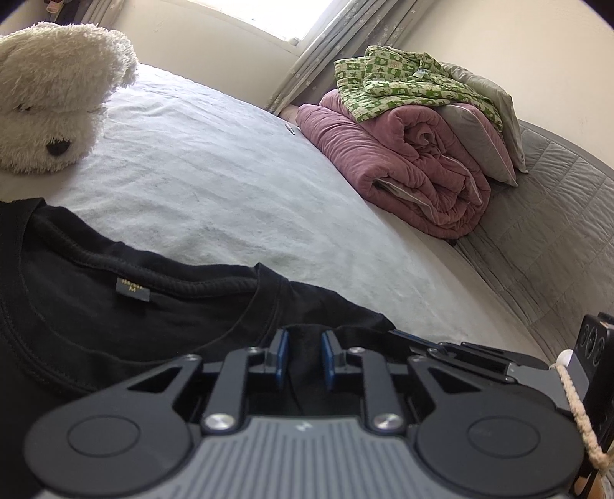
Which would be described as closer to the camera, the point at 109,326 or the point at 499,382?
the point at 109,326

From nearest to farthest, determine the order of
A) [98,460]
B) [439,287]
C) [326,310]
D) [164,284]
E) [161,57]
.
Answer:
[98,460]
[164,284]
[326,310]
[439,287]
[161,57]

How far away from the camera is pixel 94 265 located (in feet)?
0.377

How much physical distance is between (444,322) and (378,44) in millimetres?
2206

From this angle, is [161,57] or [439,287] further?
[161,57]

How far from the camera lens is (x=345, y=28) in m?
1.446

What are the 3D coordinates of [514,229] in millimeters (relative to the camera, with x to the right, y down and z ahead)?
(667, -130, 719)

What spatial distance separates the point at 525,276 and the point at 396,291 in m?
0.645

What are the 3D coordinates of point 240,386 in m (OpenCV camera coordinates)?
(-0.018, 0.033, 0.075)

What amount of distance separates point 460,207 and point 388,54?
0.564 meters

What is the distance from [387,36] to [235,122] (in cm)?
192.6

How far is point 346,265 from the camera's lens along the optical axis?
0.287 meters

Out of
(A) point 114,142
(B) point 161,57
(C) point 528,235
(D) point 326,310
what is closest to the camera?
(D) point 326,310

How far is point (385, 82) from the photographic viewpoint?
640 mm

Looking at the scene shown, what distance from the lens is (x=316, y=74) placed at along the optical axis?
1650mm

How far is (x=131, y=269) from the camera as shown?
0.416 feet

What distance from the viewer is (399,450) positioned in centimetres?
5.0

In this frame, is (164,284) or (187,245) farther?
(187,245)

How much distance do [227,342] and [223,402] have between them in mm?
69

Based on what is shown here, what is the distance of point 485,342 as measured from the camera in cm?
36.0

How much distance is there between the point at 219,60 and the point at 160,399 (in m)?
2.172

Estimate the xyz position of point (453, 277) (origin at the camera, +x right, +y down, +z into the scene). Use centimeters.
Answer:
(30.5, 1.5, 52.6)

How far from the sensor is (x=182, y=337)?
0.395 ft
